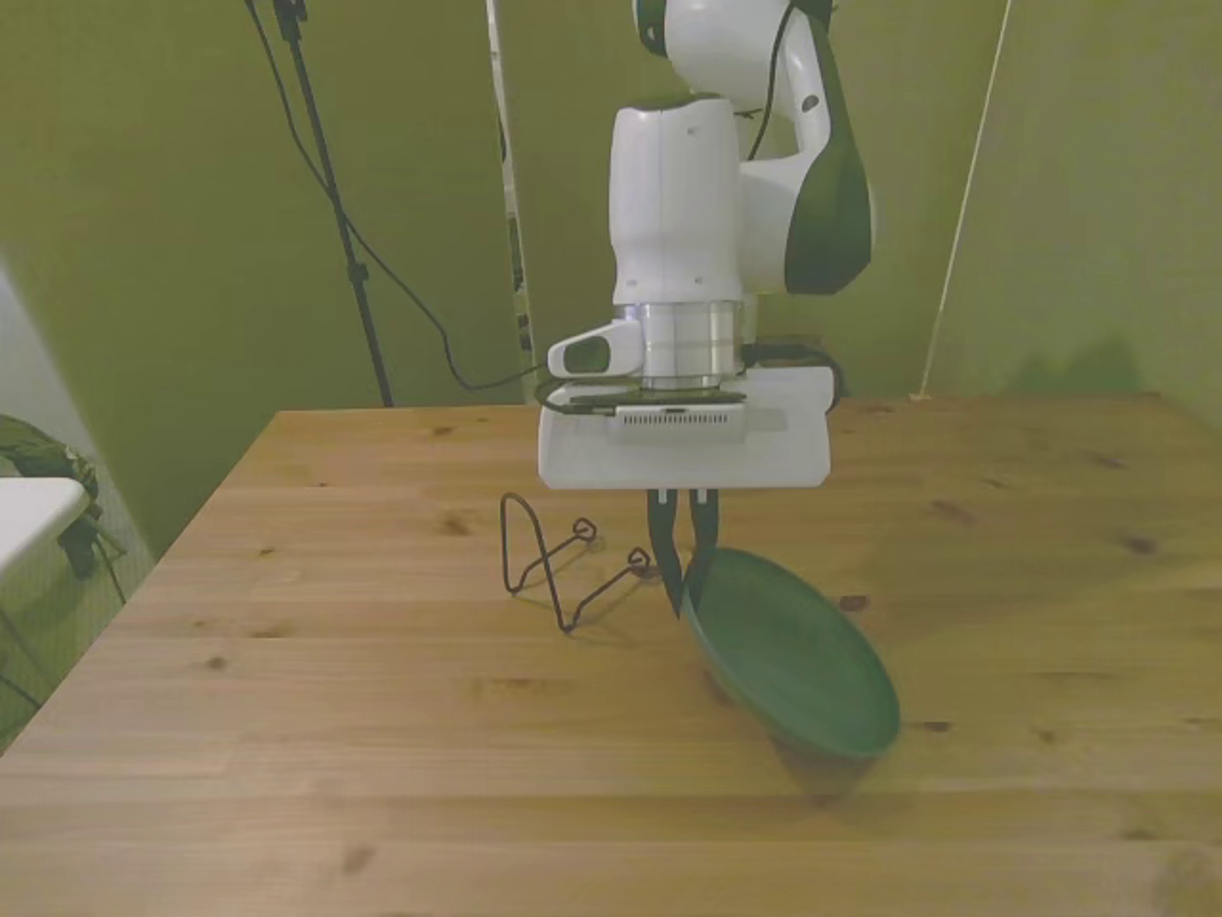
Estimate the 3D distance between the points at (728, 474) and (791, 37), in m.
0.359
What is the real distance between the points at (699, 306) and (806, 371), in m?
0.090
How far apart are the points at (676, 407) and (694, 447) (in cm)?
2.9
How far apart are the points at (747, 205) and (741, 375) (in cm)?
12.2
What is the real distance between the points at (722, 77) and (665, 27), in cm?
6.9
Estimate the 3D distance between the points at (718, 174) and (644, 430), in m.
0.166
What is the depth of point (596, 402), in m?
0.497
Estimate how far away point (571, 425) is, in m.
0.503
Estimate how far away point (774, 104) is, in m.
0.625
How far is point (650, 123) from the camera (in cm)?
44.0
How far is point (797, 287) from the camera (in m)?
0.536
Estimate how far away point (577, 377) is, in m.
0.484
